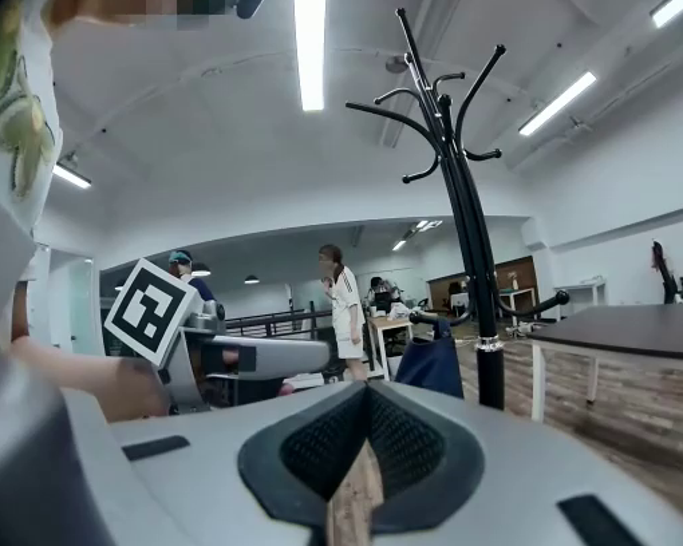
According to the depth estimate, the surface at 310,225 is 254 centimetres from the camera.
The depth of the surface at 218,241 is 254 centimetres.
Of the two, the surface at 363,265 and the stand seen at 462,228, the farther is the surface at 363,265.
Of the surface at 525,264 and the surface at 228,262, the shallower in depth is the surface at 525,264.
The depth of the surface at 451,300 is 480 centimetres.
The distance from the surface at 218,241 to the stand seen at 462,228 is 291 centimetres.
